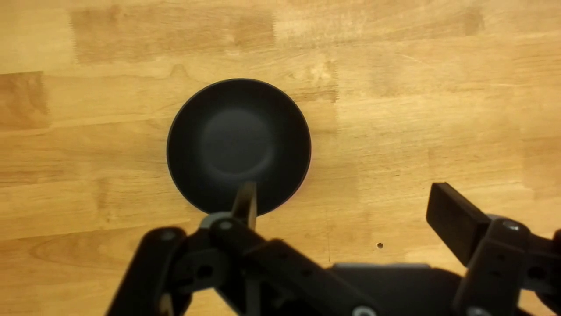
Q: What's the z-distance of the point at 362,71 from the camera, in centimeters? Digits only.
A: 45.2
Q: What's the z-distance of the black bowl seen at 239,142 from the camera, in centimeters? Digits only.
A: 44.9
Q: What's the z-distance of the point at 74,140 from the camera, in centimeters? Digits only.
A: 45.2
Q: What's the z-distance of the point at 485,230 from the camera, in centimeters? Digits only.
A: 11.9
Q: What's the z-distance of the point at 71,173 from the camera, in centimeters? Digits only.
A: 45.8
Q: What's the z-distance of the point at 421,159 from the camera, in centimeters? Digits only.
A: 47.2
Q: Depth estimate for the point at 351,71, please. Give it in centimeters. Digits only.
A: 45.1
